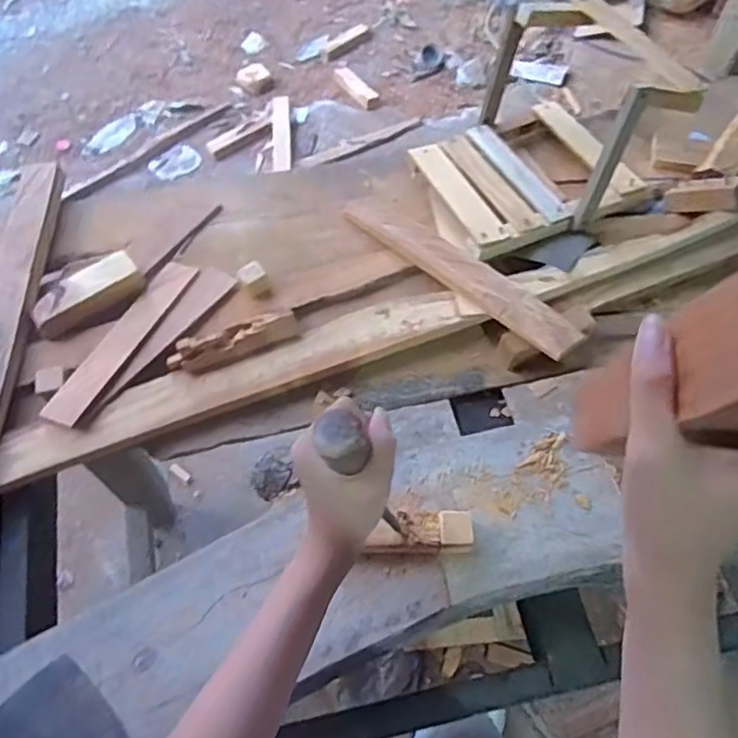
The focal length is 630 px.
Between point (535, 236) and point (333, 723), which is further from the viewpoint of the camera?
point (535, 236)

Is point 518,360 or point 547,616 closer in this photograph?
point 547,616

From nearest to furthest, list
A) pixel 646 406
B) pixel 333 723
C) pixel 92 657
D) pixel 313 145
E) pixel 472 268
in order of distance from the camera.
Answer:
1. pixel 646 406
2. pixel 92 657
3. pixel 333 723
4. pixel 472 268
5. pixel 313 145

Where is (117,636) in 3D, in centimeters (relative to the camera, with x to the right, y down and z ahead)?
(-22.3, 23.8, 55.1)

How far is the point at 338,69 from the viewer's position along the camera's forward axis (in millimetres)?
2068

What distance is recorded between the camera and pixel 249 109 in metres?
1.98

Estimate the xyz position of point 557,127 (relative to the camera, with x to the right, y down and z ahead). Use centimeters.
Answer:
(27.1, -34.7, 92.8)

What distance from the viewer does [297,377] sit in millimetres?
742

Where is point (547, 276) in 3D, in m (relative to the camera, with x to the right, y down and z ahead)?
(0.221, -0.114, 0.791)

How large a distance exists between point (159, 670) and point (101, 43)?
2.27 m

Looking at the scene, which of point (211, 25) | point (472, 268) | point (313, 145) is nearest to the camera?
point (472, 268)

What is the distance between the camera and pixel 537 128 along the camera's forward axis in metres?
0.97

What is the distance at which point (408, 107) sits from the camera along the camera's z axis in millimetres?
1997

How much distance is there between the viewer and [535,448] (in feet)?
2.14

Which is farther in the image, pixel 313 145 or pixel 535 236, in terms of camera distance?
pixel 313 145

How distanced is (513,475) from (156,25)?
222.9 cm

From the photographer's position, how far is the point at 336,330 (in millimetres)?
752

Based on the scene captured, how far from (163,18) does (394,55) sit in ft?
2.75

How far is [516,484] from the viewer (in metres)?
0.63

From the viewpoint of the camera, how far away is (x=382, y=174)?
3.030 feet

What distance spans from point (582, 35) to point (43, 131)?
1738mm

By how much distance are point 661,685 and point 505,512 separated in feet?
1.07

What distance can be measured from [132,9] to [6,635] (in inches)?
91.30
